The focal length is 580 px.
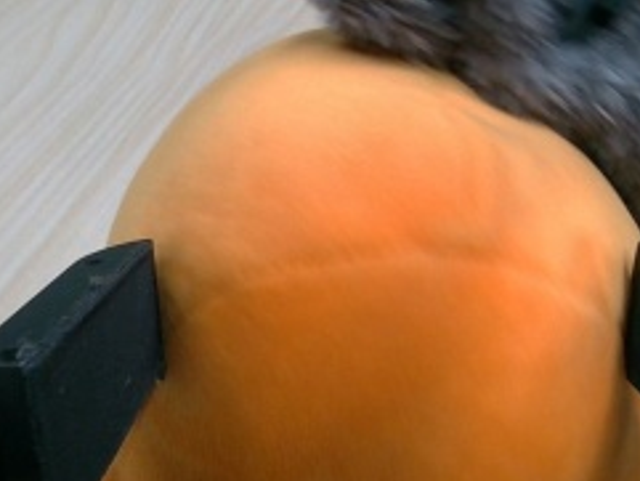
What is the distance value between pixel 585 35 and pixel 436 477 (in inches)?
3.74

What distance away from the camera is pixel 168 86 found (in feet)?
0.893

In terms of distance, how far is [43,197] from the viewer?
8.96 inches

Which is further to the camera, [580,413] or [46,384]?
[580,413]

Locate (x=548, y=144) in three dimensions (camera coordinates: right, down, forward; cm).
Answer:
(4.1, -1.7, 10.1)

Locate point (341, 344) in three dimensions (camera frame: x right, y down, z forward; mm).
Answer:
(3, 15, 83)

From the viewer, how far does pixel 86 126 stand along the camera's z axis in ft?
0.835

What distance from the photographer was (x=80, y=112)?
0.261 meters

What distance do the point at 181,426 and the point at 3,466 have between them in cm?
3.1

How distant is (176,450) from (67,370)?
3.1 cm

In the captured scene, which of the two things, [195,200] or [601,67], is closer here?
[195,200]

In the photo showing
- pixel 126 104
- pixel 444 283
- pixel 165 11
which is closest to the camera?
pixel 444 283

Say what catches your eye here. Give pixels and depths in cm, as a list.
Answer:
- sock (574, 112): 11.4 cm
- ball (375, 312): 8.2 cm

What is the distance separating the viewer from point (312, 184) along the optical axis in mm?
86

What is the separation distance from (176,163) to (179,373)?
0.034 m

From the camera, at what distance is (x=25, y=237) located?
215 millimetres

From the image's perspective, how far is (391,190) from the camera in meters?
0.085

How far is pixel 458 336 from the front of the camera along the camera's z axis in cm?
8.1
